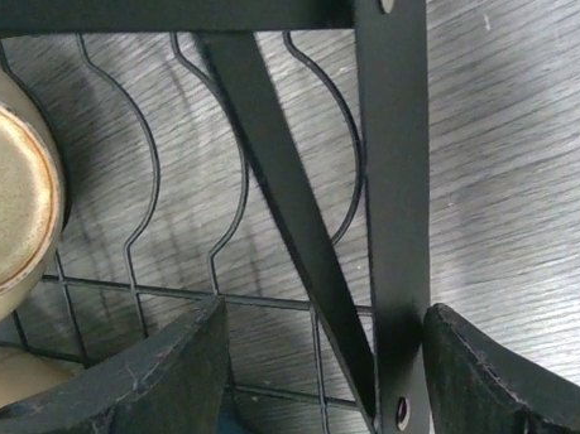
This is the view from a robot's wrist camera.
Q1. Which is farther from the spot the photo was taken from, point (x=202, y=78) or point (x=503, y=100)? Answer in a sentence.
A1. In terms of distance to the camera, between point (x=202, y=78) and point (x=503, y=100) the larger belongs to point (x=202, y=78).

Q2. Compute the depth of point (x=197, y=408) in camera coordinates. Answer in a sentence.
A2. In camera coordinates, point (x=197, y=408) has a depth of 12.1cm.

Q3. What is the depth value of point (x=167, y=379)? Answer in a sentence.
A3. The estimated depth of point (x=167, y=379) from the camera is 10.0cm.

Q4. What's the depth of point (x=546, y=35) in this frame? Answer in a sentence.
A4. From the viewpoint of this photo, point (x=546, y=35) is 14.0cm away.

